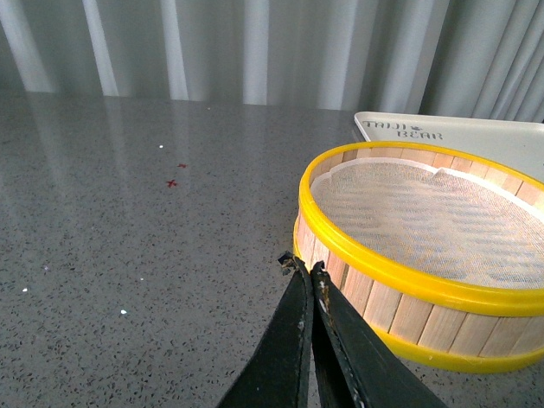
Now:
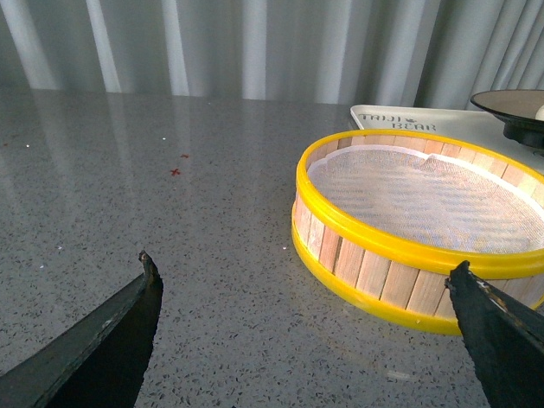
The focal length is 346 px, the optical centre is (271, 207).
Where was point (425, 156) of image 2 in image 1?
[434, 170]
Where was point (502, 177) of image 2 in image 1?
[516, 194]
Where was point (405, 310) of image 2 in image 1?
[416, 345]
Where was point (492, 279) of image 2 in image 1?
[513, 317]
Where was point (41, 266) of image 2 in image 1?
[25, 289]
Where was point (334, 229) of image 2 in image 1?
[340, 256]
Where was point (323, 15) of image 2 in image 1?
[327, 20]
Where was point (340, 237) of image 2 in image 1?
[346, 264]
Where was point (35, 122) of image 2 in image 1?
[28, 127]
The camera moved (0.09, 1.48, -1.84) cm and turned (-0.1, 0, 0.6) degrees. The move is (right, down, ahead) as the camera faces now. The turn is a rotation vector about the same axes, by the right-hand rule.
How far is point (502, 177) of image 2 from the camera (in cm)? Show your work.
Match in image 1: (516, 194)
Lens distortion: small
Without the rotation = (516, 194) rotated by (0.1, 0, -0.6) degrees = (516, 191)
Disparity in x = 516 − 502 = 14 px
Pixels from centre = 516 − 271 = 245 px
Depth = (focal length × move right − pixels from centre × move ahead) / disparity = (346 × 0.09 − 245 × (-1.84)) / 14 = (31.14 − (-450.8)) / 14 = 481.94 / 14 = 34.4 cm
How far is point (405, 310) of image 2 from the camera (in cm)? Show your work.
Match in image 1: (416, 345)
Lens distortion: small
Without the rotation = (416, 345) rotated by (0.1, 0, -0.6) degrees = (417, 343)
Disparity in y = 343 − 310 = 33 px
Pixels from centre = 343 − 207 = 136 px
Depth = (focal length × move down − pixels from centre × move ahead) / disparity = (346 × 1.48 − 136 × (-1.84)) / 33 = (512.08 − (-250.24)) / 33 = 762.32 / 33 = 23.1 cm
